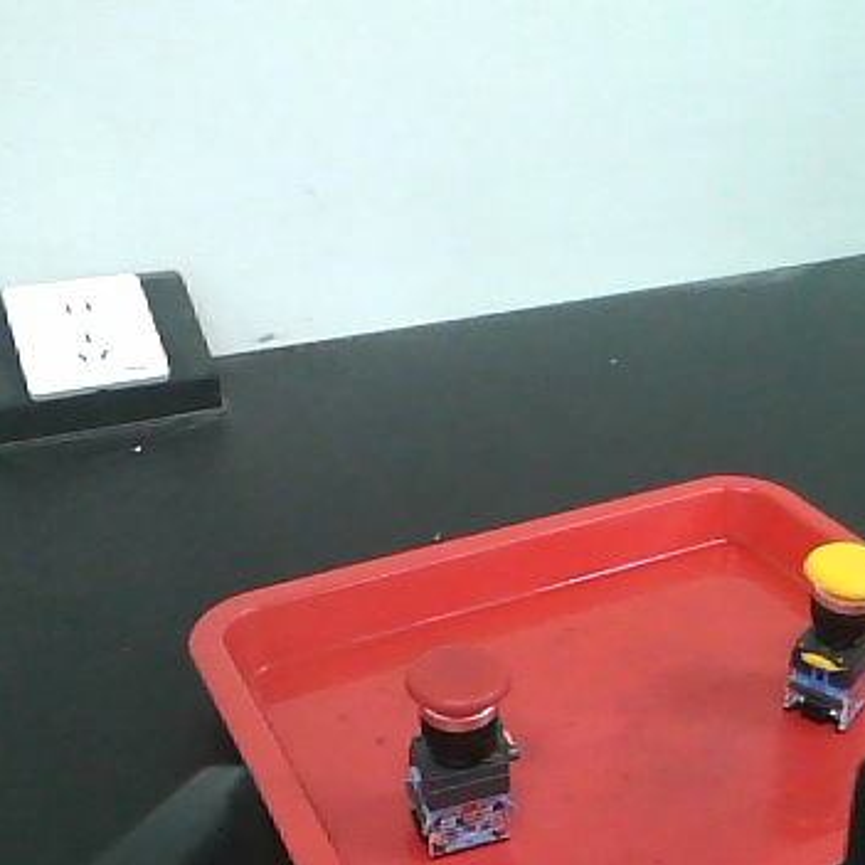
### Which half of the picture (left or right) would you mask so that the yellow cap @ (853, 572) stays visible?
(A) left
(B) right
A

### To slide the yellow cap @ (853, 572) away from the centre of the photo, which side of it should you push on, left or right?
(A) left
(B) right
A

